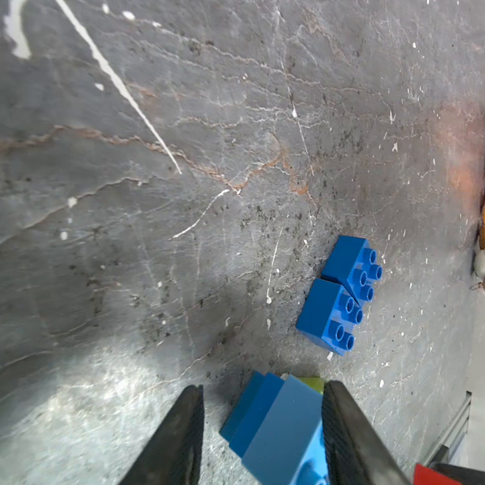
EE-frame vertical error the thin white scratch located at (191, 227) = up 3.1 cm
the blue brick located at (331, 314) horizontal offset from tool tip = right 3.8 cm
fingertips to the thin white scratch located at (191, 227) along approach axis = 5.1 cm
the thin white scratch located at (191, 227) side relative to gripper (left/right) = left
the blue brick located at (331, 314) distance from viewpoint = 17.5 cm
